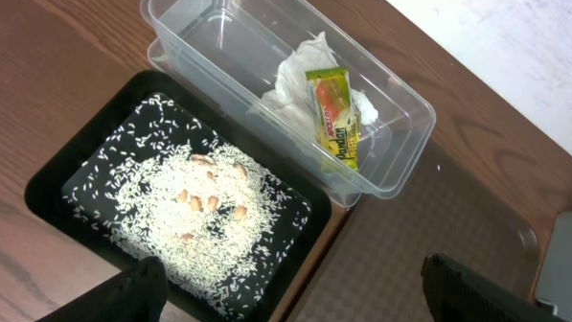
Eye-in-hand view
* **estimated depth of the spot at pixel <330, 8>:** 48.1 cm
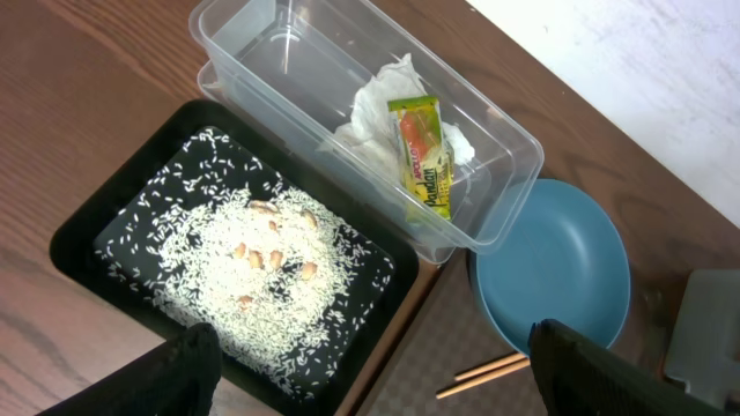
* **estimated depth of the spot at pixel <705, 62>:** 42.2 cm
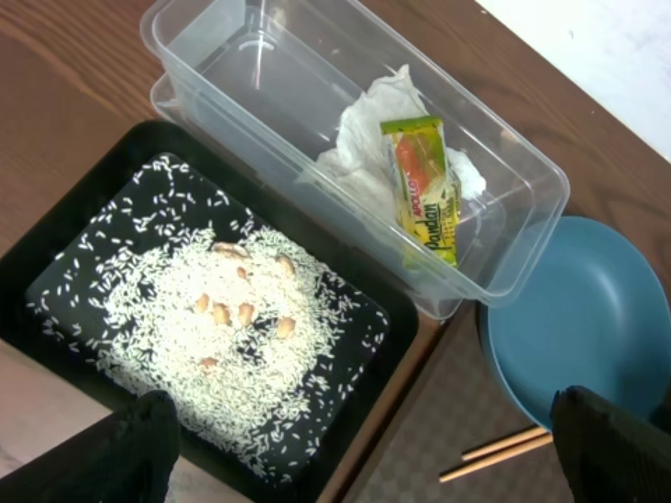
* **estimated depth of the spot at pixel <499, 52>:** 50.0 cm
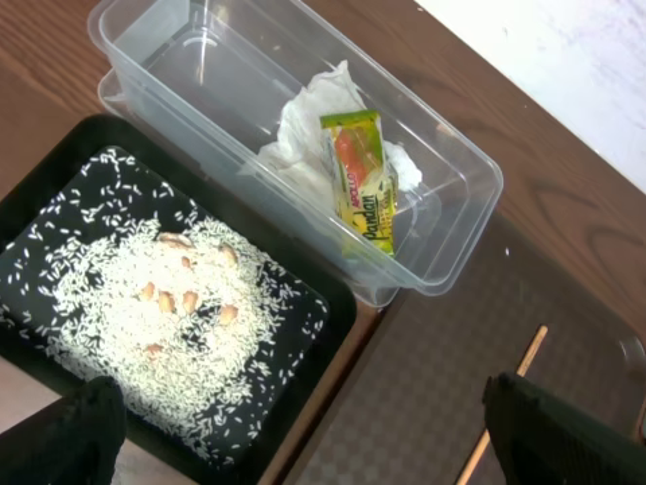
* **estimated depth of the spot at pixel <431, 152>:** 39.7 cm
